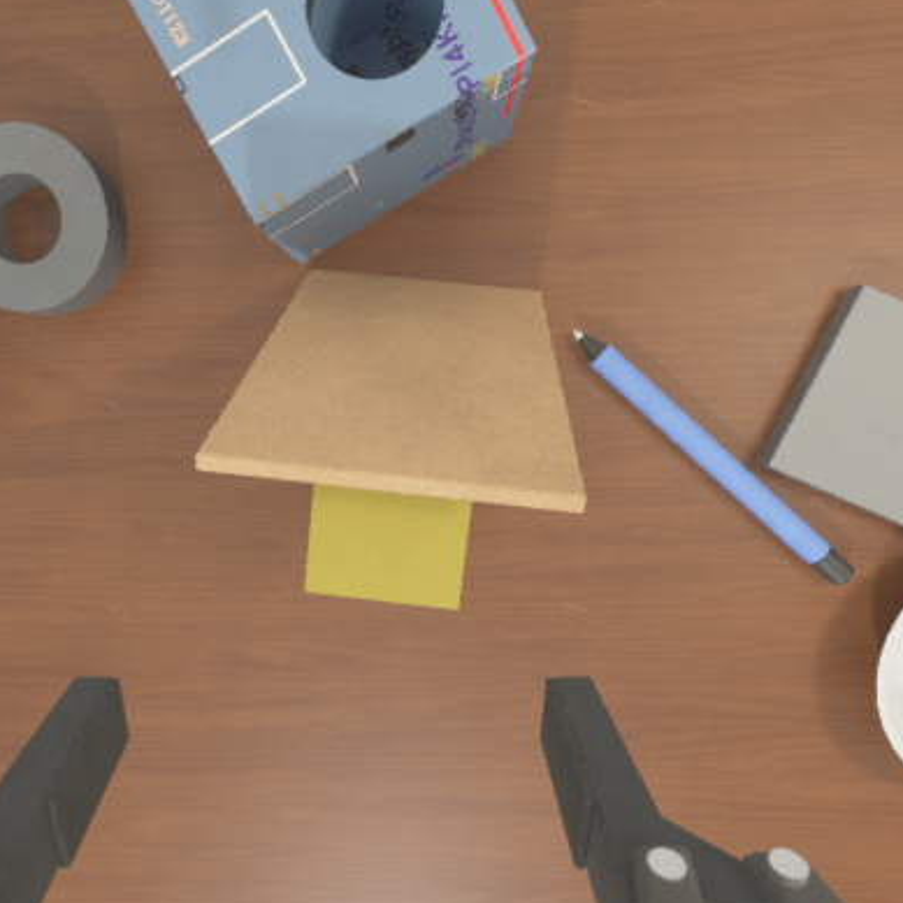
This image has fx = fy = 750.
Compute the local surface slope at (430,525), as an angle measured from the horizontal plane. 0°
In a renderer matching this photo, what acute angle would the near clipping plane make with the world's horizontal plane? 6°
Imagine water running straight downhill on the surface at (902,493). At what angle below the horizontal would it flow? 0°
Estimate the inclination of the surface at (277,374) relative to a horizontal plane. 66°
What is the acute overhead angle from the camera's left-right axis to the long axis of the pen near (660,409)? 42°
